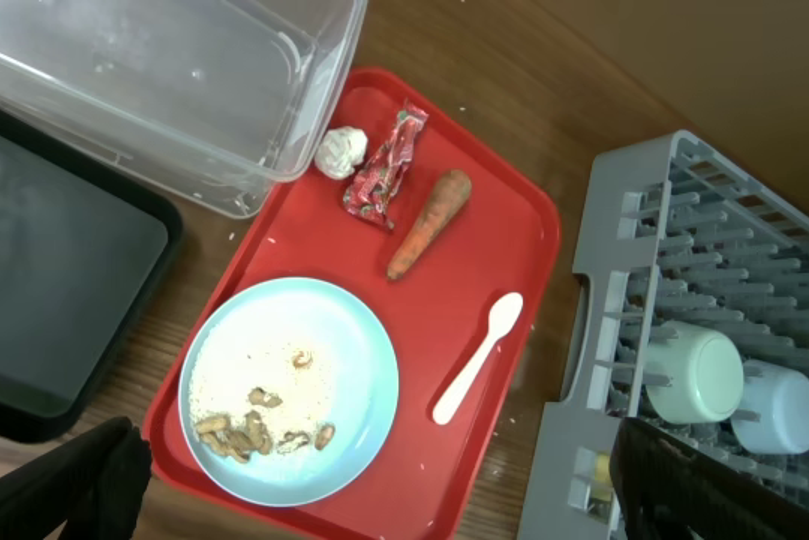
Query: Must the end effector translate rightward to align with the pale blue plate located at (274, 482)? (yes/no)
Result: no
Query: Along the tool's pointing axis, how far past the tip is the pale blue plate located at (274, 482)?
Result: Looks like 20.8 cm.
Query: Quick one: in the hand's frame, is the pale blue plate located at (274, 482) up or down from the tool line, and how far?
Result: Move the gripper 25.6 cm down.
